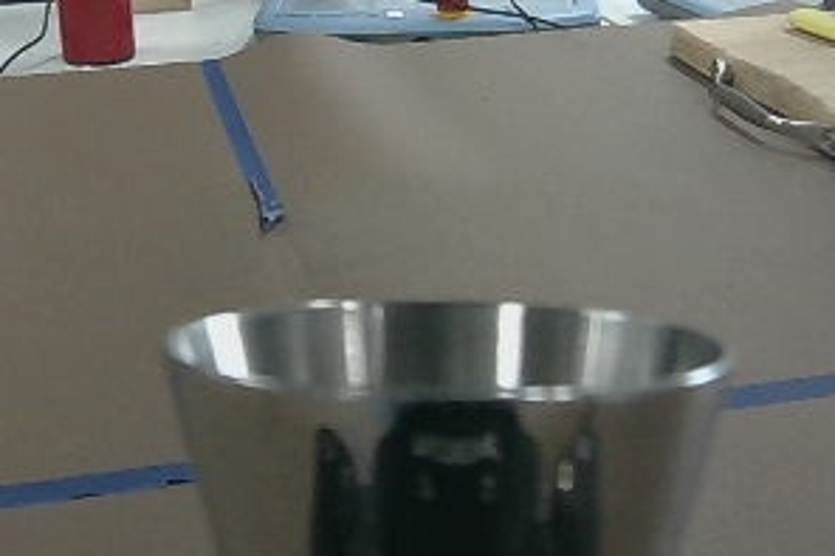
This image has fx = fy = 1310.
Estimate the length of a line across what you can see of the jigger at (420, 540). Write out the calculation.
Real size ≈ 7.0 cm
Endpoints: (215, 540), (675, 540)
Size in the image = 675 - 215 = 460 px
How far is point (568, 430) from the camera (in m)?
0.183
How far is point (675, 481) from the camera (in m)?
0.198
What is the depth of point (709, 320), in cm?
39.9
